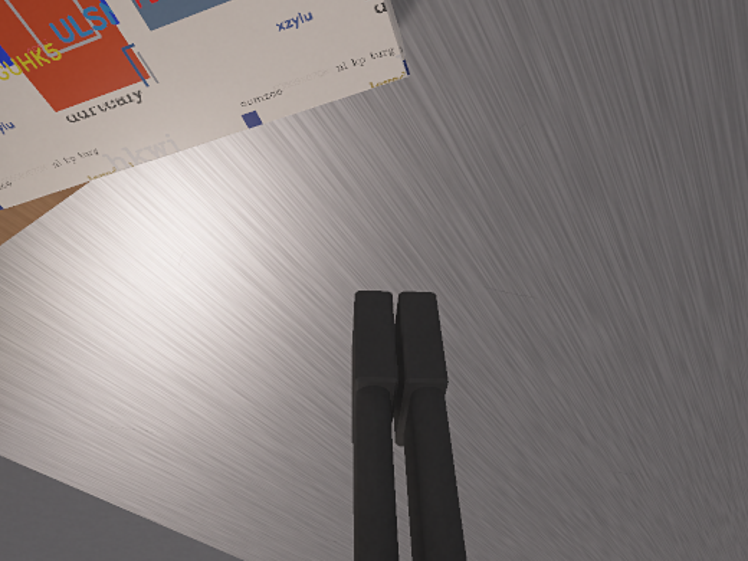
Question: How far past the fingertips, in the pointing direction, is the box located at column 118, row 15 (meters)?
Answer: About 0.097 m

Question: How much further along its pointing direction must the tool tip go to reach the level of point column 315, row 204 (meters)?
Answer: About 0.133 m

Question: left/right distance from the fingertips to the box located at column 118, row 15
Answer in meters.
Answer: Left by 0.075 m

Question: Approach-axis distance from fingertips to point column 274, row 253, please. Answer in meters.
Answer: About 0.133 m

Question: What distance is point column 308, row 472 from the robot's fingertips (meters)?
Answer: About 0.396 m

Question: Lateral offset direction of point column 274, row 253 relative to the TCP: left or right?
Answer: Left

